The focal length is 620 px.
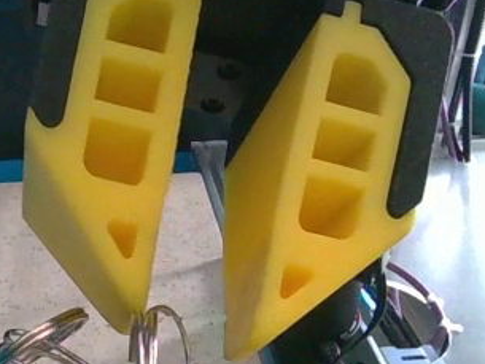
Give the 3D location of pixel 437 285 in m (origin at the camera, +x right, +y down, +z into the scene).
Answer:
(0.160, 0.087, 0.548)

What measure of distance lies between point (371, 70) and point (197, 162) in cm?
58.7

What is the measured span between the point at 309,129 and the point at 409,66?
0.076ft

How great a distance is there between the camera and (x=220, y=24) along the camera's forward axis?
15.0 cm

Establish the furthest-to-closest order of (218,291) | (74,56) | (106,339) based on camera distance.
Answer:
(218,291) → (106,339) → (74,56)

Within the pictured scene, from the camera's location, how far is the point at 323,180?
114 millimetres

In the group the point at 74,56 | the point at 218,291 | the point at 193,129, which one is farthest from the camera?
the point at 193,129

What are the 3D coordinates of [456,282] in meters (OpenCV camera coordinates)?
(0.177, 0.085, 0.554)

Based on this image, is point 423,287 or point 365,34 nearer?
point 365,34

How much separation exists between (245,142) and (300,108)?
0.037 metres

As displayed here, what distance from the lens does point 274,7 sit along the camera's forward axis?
0.144 metres

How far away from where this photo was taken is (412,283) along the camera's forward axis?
0.529m

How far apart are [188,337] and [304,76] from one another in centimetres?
37.8

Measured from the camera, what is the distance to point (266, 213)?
116mm

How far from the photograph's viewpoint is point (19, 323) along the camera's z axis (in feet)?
1.514

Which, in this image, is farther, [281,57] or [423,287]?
[423,287]

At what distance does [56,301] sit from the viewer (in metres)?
0.489

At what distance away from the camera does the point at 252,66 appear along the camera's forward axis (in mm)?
160

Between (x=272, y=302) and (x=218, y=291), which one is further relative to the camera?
(x=218, y=291)

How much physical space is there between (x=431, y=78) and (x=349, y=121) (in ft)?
0.060

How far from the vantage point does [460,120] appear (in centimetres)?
74.0

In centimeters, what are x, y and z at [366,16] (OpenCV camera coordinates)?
(2.2, -3.0, 12.0)

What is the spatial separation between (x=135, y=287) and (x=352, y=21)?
6.2 cm
